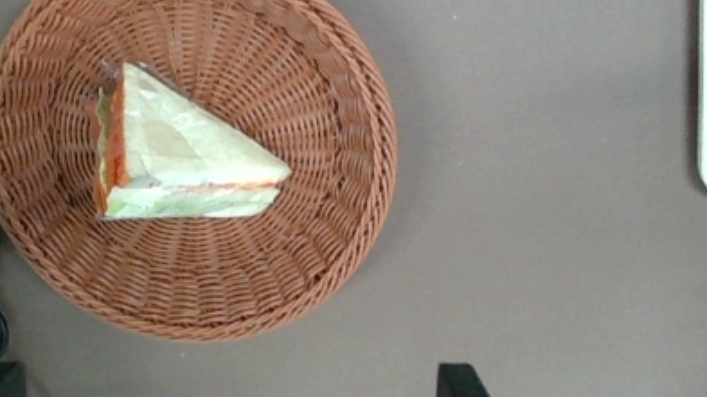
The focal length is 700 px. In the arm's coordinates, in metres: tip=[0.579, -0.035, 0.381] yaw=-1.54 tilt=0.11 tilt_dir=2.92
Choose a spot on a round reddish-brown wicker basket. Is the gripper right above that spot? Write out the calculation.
Round reddish-brown wicker basket: at (222, 20)
Going straight down, the gripper lands at: (282, 88)
Gap right in the picture ≈ -0.043 m
Gap up in the picture ≈ 0.050 m
Picture right, in the arm's axes = (cos(yaw), sin(yaw)) = (cos(-1.54), sin(-1.54)) = (0.031, -1.000)
Picture up, in the arm's axes = (-sin(yaw), cos(yaw)) = (1.000, 0.031)
Move = gap right × picture right + gap up × picture up = -0.043 × (0.031, -1.000) + 0.050 × (1.000, 0.031) = (0.049, 0.045) m
Goal = tip + move = (0.579, -0.035) + (0.049, 0.045) = (0.628, 0.010) m
Length of the move = √(0.049² + 0.045²) = 0.067 m
Lined up (within 0.02 m)? 0.067 ≥ 0.02, so no
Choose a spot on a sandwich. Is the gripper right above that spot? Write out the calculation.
Sandwich: at (170, 160)
Going straight down, the gripper lands at: (282, 88)
Gap right in the picture ≈ -0.069 m
Gap up in the picture ≈ -0.029 m
Picture right, in the arm's axes = (cos(yaw), sin(yaw)) = (cos(-1.54), sin(-1.54)) = (0.031, -1.000)
Picture up, in the arm's axes = (-sin(yaw), cos(yaw)) = (1.000, 0.031)
Move = gap right × picture right + gap up × picture up = -0.069 × (0.031, -1.000) + (-0.029) × (1.000, 0.031) = (-0.031, 0.068) m
Goal = tip + move = (0.579, -0.035) + (-0.031, 0.068) = (0.548, 0.033) m
Length of the move = √((-0.031)² + 0.068²) = 0.075 m
Lined up (within 0.02 m)? 0.075 ≥ 0.02, so no
